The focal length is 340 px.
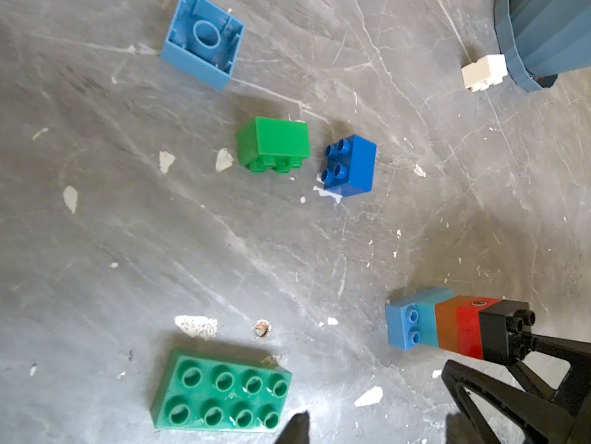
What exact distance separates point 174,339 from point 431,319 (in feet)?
0.553

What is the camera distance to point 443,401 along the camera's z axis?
283mm

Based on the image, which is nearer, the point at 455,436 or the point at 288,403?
the point at 455,436

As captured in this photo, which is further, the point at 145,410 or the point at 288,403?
the point at 288,403

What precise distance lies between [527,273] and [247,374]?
0.353 meters

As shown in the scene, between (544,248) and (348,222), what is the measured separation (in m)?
0.318

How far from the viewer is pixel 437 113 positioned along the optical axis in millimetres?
306

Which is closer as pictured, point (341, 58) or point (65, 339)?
point (65, 339)

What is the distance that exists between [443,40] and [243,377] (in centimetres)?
32.5

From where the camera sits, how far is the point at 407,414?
0.863ft

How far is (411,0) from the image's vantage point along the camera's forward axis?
0.985ft

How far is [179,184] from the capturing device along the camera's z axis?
205mm

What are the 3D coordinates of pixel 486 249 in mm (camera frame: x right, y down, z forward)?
(204, 27, 328)

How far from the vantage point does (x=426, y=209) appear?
0.954 ft

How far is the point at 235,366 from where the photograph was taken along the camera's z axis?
7.47 inches

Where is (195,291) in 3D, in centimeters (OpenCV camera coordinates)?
(-5.2, 3.6, 20.4)

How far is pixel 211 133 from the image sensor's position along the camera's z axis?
0.214 m
